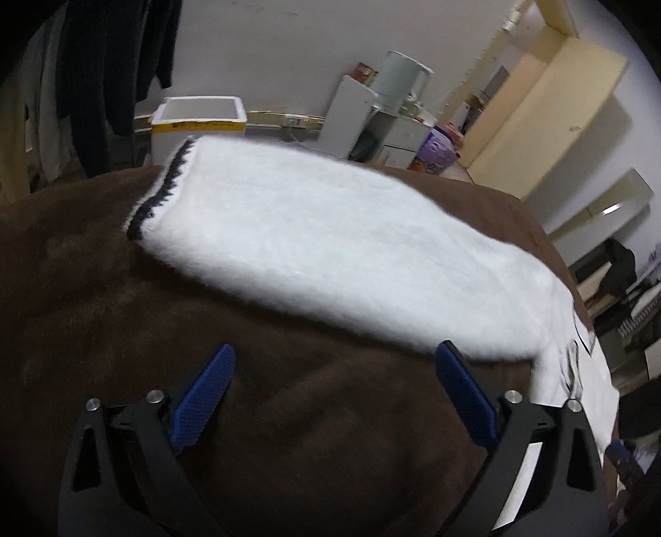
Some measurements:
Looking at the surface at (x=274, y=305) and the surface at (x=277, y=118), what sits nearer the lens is the surface at (x=274, y=305).
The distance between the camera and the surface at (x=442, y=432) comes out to 12.3 centimeters.
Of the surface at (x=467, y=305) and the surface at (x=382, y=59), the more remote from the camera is the surface at (x=382, y=59).
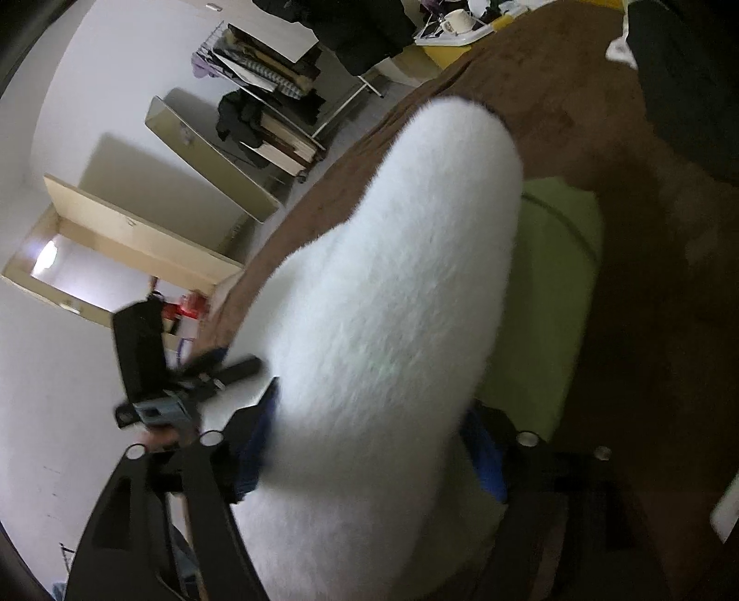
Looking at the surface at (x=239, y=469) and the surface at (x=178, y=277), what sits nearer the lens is the surface at (x=239, y=469).
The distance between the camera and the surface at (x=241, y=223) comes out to 230.8 centimeters.
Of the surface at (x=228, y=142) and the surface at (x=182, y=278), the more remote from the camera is the surface at (x=182, y=278).
